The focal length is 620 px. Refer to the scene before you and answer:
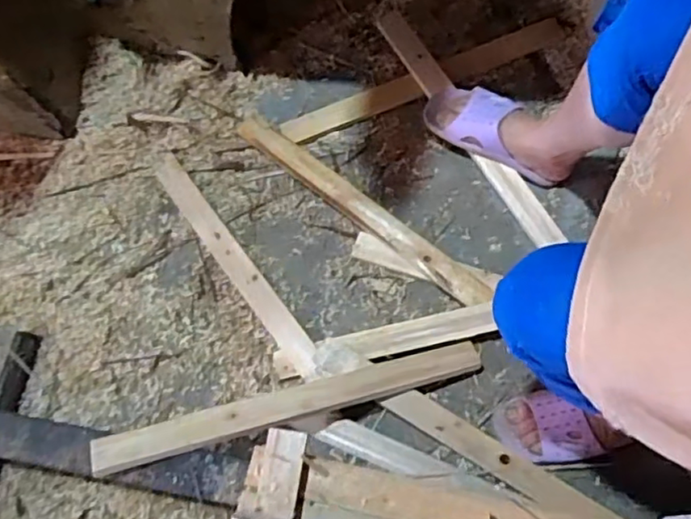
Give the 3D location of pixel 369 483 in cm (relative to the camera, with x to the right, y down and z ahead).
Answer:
(2.6, 23.8, 66.0)

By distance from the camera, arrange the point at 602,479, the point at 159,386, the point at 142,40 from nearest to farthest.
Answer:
the point at 602,479 < the point at 159,386 < the point at 142,40

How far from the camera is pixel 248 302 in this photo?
2.989 feet

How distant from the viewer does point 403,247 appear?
90.4cm

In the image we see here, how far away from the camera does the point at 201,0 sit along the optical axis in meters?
0.888

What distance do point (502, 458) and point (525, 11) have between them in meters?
0.712

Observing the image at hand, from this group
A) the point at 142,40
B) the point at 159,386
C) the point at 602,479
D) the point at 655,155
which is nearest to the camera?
the point at 655,155

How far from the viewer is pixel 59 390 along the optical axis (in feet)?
2.995

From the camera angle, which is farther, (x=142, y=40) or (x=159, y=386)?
(x=142, y=40)

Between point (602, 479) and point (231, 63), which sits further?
point (231, 63)

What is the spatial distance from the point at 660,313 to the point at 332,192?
0.582 meters

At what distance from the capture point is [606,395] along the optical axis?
0.459 m

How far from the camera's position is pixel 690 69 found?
0.481 m

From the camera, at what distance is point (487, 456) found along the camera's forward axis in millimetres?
799

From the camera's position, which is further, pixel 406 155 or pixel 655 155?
pixel 406 155

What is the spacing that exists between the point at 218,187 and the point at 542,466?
0.631 m

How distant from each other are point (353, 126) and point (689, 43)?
0.587 meters

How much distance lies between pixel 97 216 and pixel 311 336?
392 mm

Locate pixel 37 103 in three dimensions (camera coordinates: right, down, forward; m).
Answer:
(-0.438, -0.223, 0.921)

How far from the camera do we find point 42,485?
875 millimetres

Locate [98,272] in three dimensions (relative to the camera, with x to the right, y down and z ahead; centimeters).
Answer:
(-37.4, 1.9, 97.4)

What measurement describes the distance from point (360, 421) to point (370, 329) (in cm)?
12.7

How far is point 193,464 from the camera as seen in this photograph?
739 mm
